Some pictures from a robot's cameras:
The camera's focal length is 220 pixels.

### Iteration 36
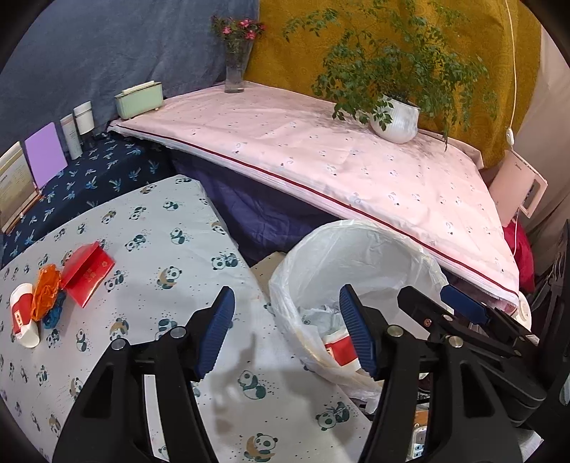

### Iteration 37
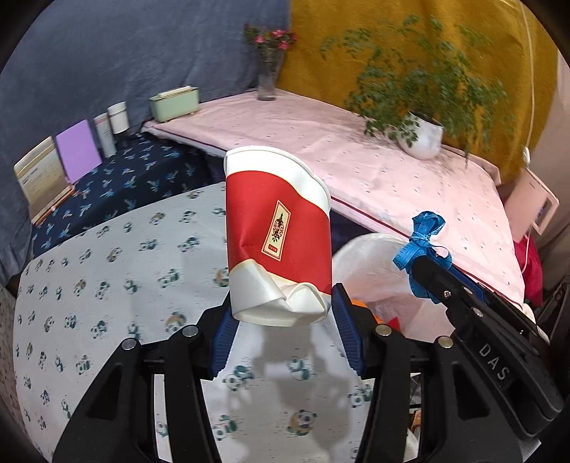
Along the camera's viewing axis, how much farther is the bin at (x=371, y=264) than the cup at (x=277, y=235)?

Approx. 12.4 inches.

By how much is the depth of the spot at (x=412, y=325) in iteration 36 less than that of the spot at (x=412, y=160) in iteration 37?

11.7 inches.

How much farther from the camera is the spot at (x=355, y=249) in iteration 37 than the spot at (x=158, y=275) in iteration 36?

4.4 inches.

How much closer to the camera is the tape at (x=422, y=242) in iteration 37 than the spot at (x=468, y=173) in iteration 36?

16.0 inches.

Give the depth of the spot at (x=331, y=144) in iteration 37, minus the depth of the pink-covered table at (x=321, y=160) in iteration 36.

6.6 inches.

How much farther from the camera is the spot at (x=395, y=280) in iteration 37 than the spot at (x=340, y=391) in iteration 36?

9.3 inches.

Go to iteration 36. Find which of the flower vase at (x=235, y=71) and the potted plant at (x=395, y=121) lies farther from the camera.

The flower vase.

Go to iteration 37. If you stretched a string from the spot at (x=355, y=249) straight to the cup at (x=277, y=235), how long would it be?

Approx. 11.5 inches.

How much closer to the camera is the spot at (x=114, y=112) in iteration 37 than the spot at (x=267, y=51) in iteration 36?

8.4 inches.

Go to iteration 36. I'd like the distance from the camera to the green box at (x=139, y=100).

Approx. 22.5 inches.

